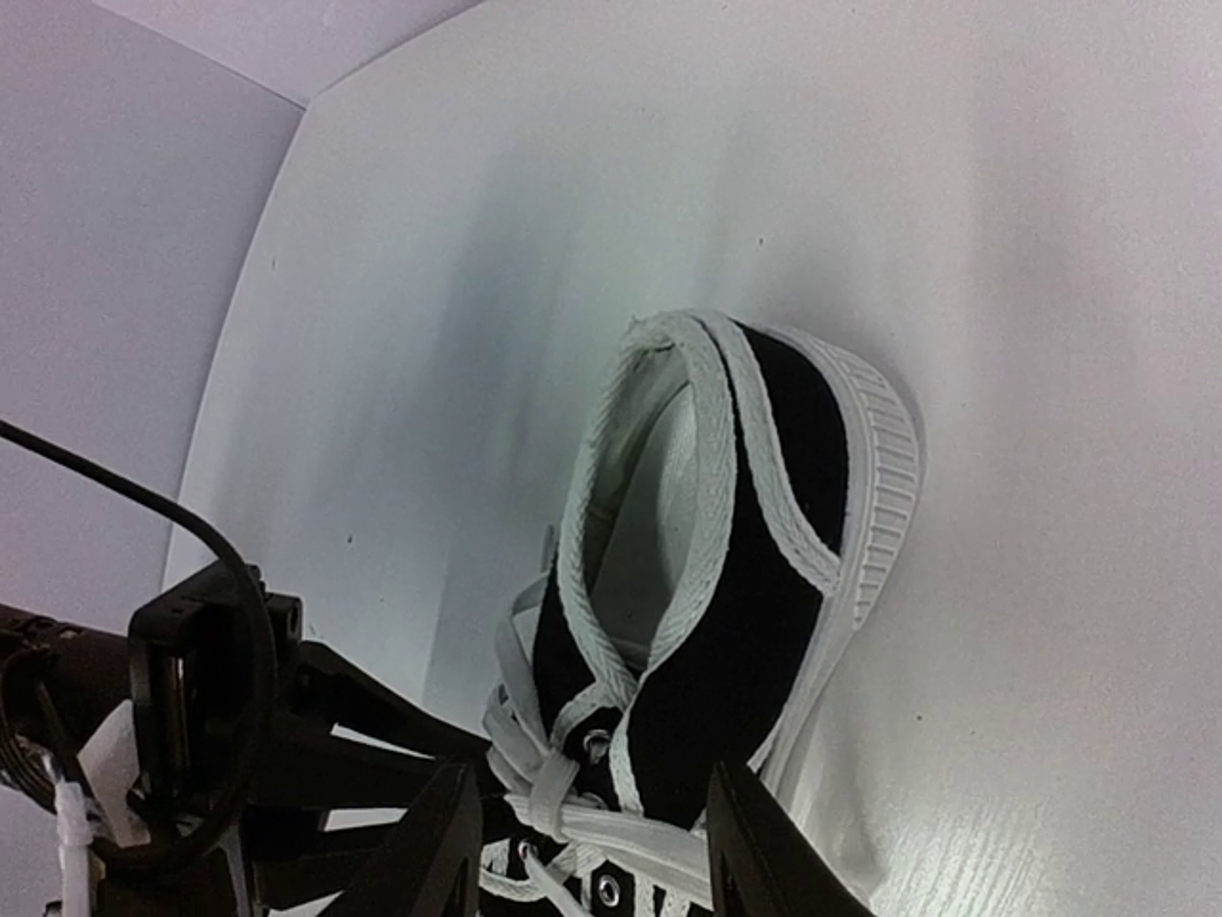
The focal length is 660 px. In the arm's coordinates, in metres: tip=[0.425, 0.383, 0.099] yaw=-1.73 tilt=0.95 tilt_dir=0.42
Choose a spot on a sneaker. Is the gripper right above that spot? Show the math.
Sneaker: pixel (739, 507)
Where the gripper would land: (760, 739)
Gap right in the image ~ 0.015 m (measured in the arm's xy plane; from this camera angle, the point appears left of the landing spot)
Gap up in the image ~ 0.048 m
Image right, in the arm's axes = (cos(yaw), sin(yaw)) = (cos(-1.73), sin(-1.73)) = (-0.159, -0.987)
Image up, in the arm's axes = (-sin(yaw), cos(yaw)) = (0.987, -0.159)
Move = gap right * image right + gap up * image up = 0.015 * (-0.159, -0.987) + 0.048 * (0.987, -0.159) = (0.045, -0.022) m
Target = tip + move = (0.425, 0.383) + (0.045, -0.022) = (0.470, 0.361) m
Distance to move = sqrt(0.045**2 + (-0.022)**2) = 0.050 m
Lined up (within 0.02 m)? 0.050 >= 0.02, so no
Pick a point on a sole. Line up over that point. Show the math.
Sole: pixel (884, 447)
Where the gripper would land: (760, 739)
Gap right in the image ~ 0.034 m
Gap up in the image ~ 0.065 m
Image right, in the arm's axes = (cos(yaw), sin(yaw)) = (cos(-1.73), sin(-1.73)) = (-0.159, -0.987)
Image up, in the arm's axes = (-sin(yaw), cos(yaw)) = (0.987, -0.159)
Move = gap right * image right + gap up * image up = 0.034 * (-0.159, -0.987) + 0.065 * (0.987, -0.159) = (0.059, -0.044) m
Target = tip + move = (0.425, 0.383) + (0.059, -0.044) = (0.484, 0.339) m
Distance to move = sqrt(0.059**2 + (-0.044)**2) = 0.074 m
Lined up already (within 0.02 m)? 0.074 >= 0.02, so no
